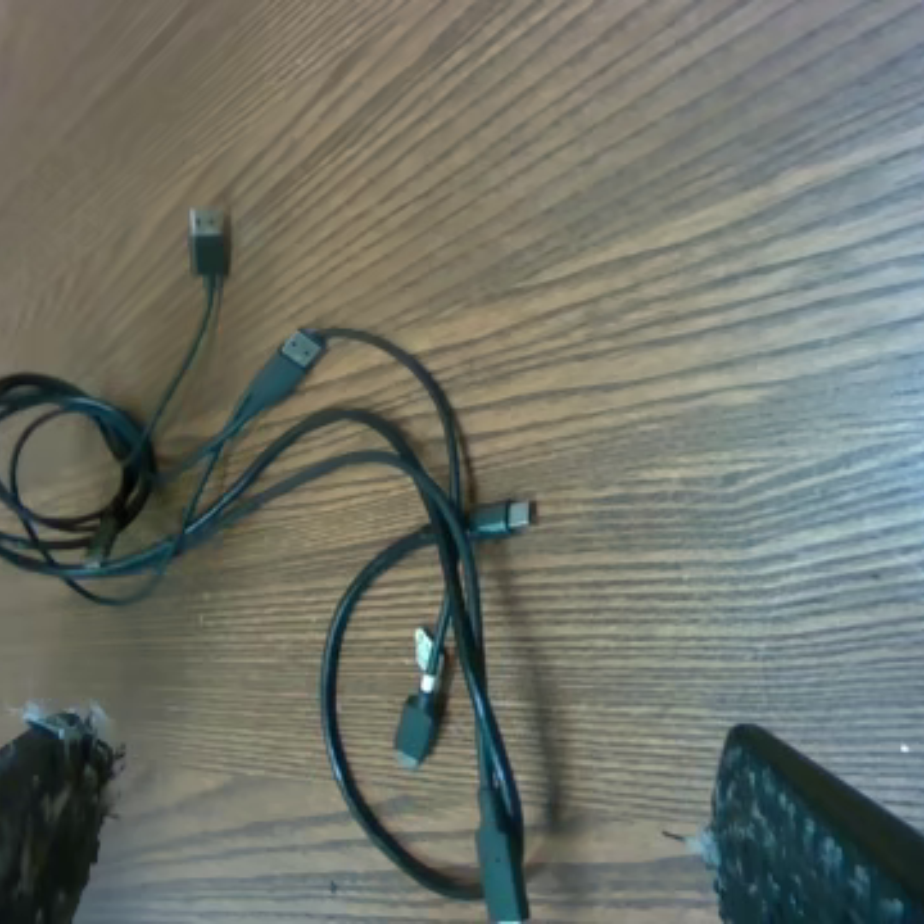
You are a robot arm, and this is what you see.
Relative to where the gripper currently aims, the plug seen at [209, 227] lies 10.2 centimetres left and 0.8 centimetres up.
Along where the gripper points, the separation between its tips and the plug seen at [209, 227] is 32.6 centimetres.
